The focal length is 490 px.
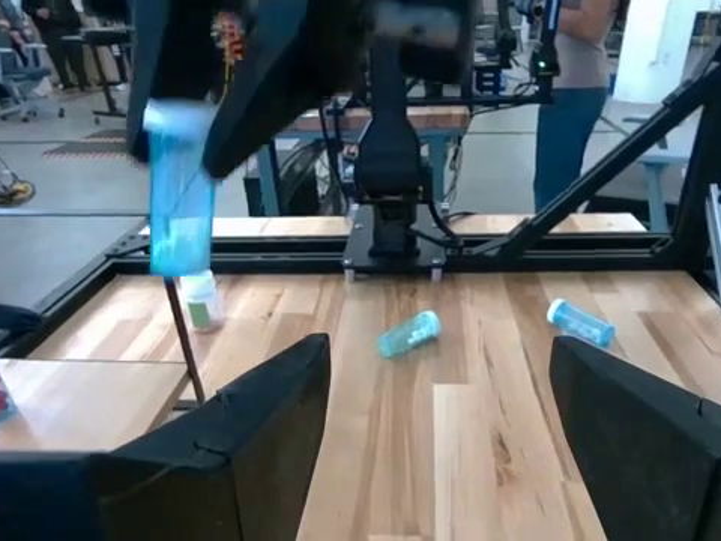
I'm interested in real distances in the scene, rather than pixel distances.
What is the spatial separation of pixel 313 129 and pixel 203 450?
1.589m

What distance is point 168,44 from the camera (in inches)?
5.70

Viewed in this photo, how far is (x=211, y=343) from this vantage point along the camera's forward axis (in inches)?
20.26

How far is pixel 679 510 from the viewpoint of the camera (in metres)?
0.062

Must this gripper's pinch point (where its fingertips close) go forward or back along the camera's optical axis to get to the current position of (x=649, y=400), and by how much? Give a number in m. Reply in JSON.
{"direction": "back", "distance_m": 0.038}

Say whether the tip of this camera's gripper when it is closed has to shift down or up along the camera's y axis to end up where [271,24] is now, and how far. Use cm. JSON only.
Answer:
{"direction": "up", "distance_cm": 9.2}

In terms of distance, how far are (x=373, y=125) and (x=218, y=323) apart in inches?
10.79

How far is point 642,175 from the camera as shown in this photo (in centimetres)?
167.2

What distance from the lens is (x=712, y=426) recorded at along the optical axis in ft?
0.204

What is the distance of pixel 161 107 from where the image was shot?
14.4 centimetres

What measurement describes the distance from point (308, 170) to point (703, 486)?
2242mm

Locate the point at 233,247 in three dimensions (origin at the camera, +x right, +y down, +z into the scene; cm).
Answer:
(-17.2, -3.2, 68.5)

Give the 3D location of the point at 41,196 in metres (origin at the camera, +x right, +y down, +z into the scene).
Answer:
(-2.147, -0.502, 3.481)

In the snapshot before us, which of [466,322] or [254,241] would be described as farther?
[254,241]

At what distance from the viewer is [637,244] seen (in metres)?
0.595

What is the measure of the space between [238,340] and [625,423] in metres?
0.475

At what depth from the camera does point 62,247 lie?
2.726 meters

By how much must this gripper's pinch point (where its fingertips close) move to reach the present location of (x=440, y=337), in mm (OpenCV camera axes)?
(62, 48, 382)

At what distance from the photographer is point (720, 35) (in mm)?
443

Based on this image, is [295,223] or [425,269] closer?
[425,269]

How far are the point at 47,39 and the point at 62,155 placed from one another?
1.402 metres

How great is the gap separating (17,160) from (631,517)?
5215 millimetres

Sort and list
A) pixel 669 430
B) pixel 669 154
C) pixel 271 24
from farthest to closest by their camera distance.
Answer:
pixel 669 154 → pixel 271 24 → pixel 669 430

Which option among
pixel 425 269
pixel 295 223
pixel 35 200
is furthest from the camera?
pixel 35 200

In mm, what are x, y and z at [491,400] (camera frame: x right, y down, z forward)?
(112, 110, 404)

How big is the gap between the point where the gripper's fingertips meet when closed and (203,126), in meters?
0.099

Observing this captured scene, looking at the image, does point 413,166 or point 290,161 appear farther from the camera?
point 290,161
